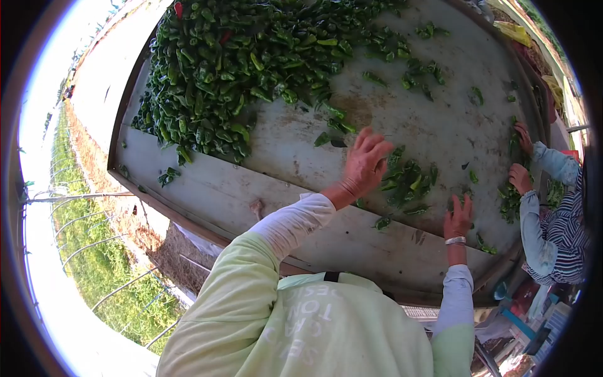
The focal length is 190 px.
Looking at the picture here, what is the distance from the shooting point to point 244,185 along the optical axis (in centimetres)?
48.5

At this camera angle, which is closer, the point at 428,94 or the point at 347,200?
the point at 347,200

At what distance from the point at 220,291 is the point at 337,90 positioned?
0.488m

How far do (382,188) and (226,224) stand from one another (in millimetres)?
438

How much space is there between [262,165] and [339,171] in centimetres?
19.8

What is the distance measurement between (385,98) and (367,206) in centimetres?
28.5

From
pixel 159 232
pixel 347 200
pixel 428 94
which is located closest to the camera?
pixel 347 200

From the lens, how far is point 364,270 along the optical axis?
1.571ft

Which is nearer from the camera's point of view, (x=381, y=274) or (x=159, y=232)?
(x=381, y=274)

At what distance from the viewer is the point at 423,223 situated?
454mm

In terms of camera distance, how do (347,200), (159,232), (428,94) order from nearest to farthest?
(347,200), (428,94), (159,232)

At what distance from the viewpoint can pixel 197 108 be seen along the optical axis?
41.4 cm

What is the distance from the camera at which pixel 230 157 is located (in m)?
0.483

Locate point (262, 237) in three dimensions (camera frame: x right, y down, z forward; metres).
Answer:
(-0.064, 0.076, 0.297)

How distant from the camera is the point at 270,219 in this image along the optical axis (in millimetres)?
329

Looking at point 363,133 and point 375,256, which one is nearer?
point 363,133

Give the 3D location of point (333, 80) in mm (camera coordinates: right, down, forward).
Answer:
(78, -282, 438)

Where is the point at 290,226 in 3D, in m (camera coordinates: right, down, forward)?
(-0.022, 0.062, 0.321)

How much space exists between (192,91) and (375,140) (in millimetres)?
457

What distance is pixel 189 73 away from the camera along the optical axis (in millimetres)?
364

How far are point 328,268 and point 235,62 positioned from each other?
60.1cm

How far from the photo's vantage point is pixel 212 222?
0.524 metres

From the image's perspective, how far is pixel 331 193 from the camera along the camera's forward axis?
1.195 feet
